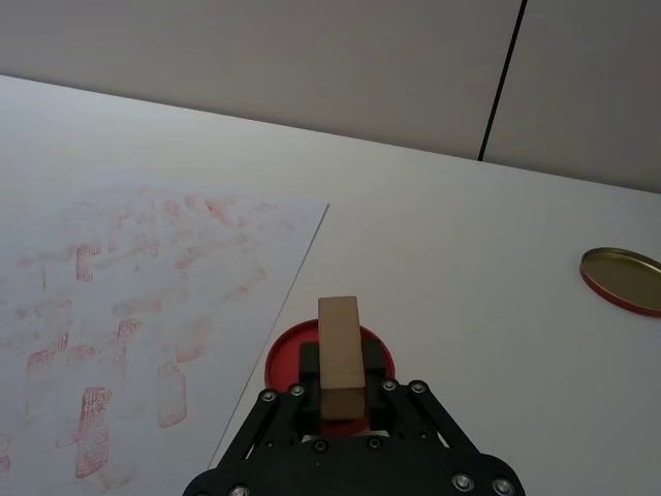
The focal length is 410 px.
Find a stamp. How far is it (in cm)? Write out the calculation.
Pixel: (342, 352)
Opposite edges: (338, 297), (344, 420)
Size in pixels = sqrt((344 - 338)^2 + (420 - 297)^2) = 123 px
Real size: about 4.9 cm
Depth = focal length * real size / size in pixels = 410 * 4.9 / 123 = 16.3 cm
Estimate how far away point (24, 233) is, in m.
0.284
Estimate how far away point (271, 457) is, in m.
0.106
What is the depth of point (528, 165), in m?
0.452
